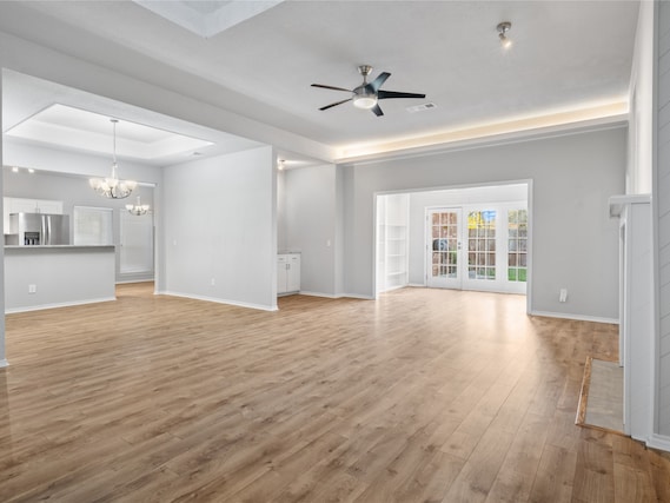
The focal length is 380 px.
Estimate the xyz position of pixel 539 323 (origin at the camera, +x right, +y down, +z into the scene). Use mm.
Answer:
(2846, 996, 5185)

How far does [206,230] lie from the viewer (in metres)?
7.49

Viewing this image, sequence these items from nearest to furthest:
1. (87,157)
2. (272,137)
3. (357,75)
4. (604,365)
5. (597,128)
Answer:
(604,365) → (357,75) → (597,128) → (272,137) → (87,157)

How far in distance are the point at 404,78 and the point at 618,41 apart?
2.08 metres

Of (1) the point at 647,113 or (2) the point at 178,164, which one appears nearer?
(1) the point at 647,113

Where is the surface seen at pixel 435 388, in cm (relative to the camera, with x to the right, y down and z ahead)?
(78, 107, 295)

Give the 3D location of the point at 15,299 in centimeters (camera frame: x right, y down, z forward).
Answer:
(-505, 77, 623)

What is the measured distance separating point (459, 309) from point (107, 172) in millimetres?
7249

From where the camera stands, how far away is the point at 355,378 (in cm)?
318

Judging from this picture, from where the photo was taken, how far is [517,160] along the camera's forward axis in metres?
5.91

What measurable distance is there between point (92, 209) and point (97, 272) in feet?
11.1

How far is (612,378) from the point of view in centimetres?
307

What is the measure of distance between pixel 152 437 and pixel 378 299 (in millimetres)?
5539

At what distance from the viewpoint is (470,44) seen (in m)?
3.60

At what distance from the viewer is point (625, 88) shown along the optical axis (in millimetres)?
4552

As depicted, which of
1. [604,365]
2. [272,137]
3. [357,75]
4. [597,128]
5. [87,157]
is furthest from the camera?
[87,157]

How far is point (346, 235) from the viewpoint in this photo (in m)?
7.87

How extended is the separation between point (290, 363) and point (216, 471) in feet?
5.57

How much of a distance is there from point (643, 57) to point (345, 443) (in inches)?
138

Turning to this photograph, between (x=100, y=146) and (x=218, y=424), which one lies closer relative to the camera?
(x=218, y=424)

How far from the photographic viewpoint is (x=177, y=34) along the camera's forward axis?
355 centimetres

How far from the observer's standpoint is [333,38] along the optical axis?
3.56 meters

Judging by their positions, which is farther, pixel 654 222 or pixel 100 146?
pixel 100 146
